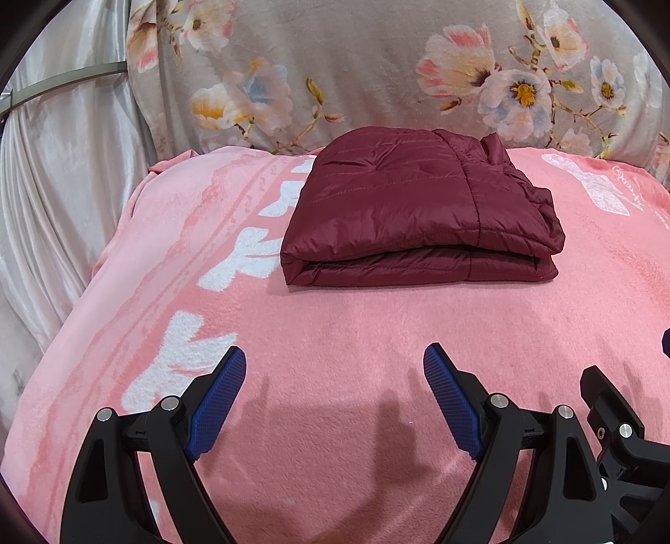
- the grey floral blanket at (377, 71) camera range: 386 mm
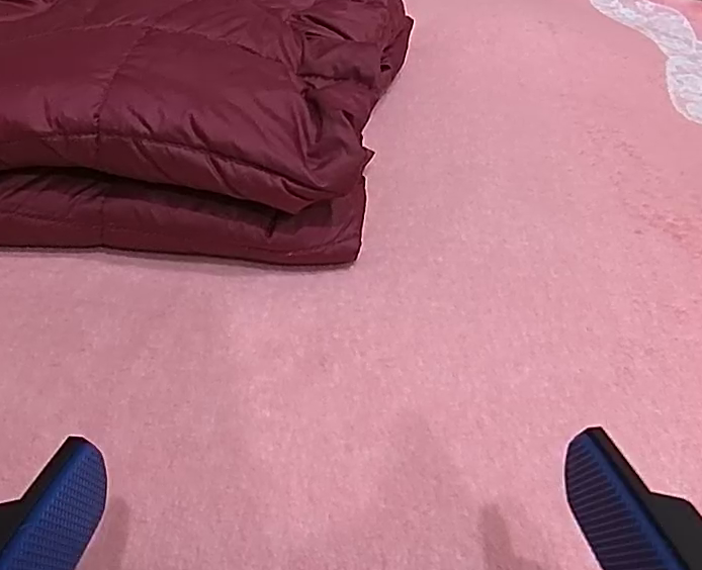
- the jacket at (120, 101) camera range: 196 mm
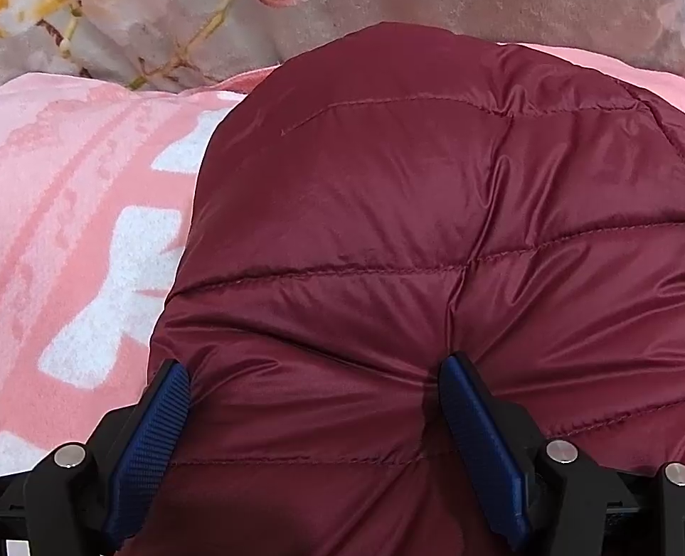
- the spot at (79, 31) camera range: 322 mm
